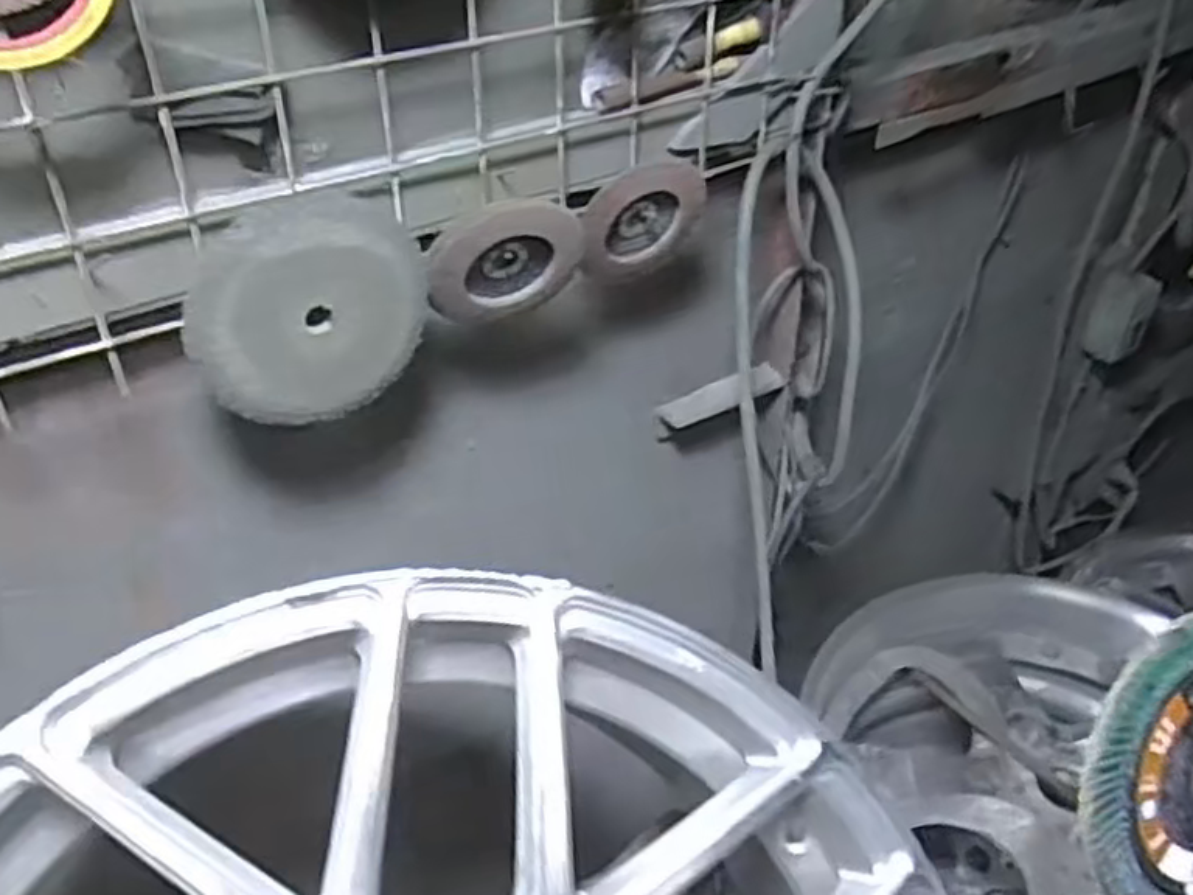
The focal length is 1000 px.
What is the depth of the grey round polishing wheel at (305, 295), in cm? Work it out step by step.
Opposite edges: (182, 308), (428, 308)
Real span ~ 13.1 cm
Span in pixels = 428 - 182 = 246 px
Distance from the camera = focal length * real span / span in pixels = 1000 * 13.1 / 246 = 53.3 cm
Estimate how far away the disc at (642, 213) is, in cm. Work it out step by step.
Opposite edges: (578, 215), (701, 214)
Real span ~ 7.9 cm
Span in pixels = sqrt((701 - 578)**2 + (215 - 214)**2) = 123 px
Distance from the camera = focal length * real span / span in pixels = 1000 * 7.9 / 123 = 64.2 cm
